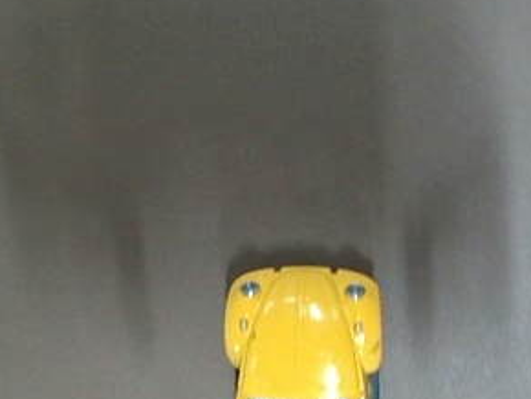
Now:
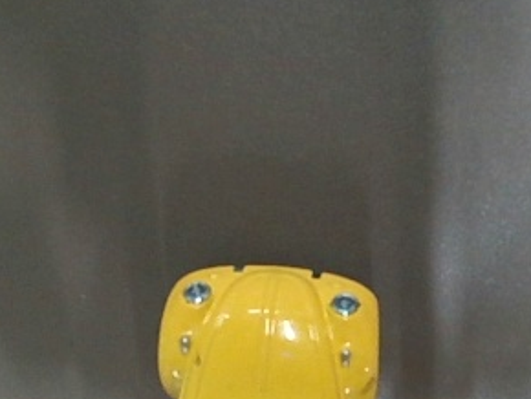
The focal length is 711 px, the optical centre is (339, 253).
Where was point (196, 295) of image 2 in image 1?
[249, 290]
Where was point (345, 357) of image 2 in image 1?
[357, 329]
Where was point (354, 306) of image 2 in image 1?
[361, 291]
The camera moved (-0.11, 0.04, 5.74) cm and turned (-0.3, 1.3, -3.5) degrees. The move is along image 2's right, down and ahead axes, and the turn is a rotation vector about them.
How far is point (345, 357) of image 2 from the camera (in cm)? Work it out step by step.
Same point in image 1: (357, 329)
Lens distortion: small
Without the rotation = (357, 329) rotated by (0.3, -1.3, 3.5) degrees = (336, 326)
Parallax in y = 326 − 357 = -31 px
Pixels from centre = 326 − 253 = 73 px
Depth = (focal length × move down − pixels from centre × move ahead) ÷ parallax = (711 × 0.04 − 73 × 5.74) ÷ (-31) = (28.44 − 419.02) ÷ (-31) = -390.58 ÷ (-31) = 12.6 cm
